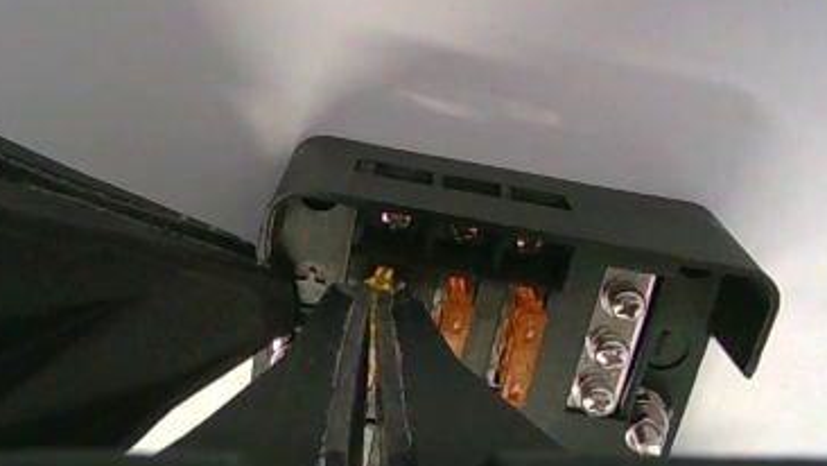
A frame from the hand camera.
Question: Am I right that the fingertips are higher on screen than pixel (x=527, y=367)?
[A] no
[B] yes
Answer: [B]

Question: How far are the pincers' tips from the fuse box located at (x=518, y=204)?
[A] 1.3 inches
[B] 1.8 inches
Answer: [A]

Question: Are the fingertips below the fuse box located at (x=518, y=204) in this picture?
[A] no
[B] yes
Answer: [B]

